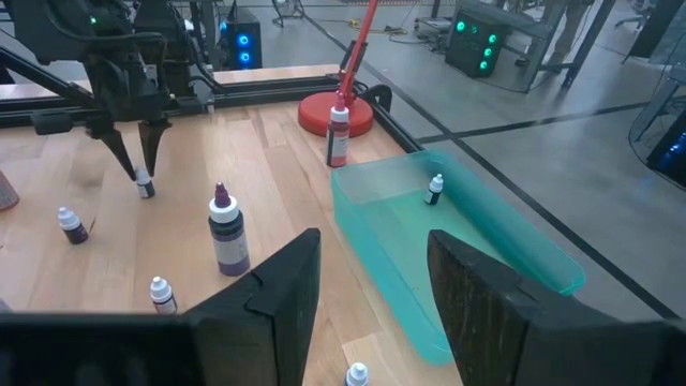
gripper to the translucent teal tray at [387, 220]: go left or go right?
Answer: right
For the hand to aim right at the small whitish bottle at [161, 288], up or down according to its camera?
Answer: down
Tell me the distance from the camera to the small whitish bottle at [161, 288]. In inches, please. Digits only.
Answer: 13.0
Distance, please: fingertips to the purple-capped bottle at [227, 228]. In inches, please. Digits only.
Answer: 10.7
Is the small whitish bottle at [161, 288] further left than the gripper is?
Answer: yes
Tool tip moves 8 in along its heading. Still short of the translucent teal tray afterwards?
Answer: yes
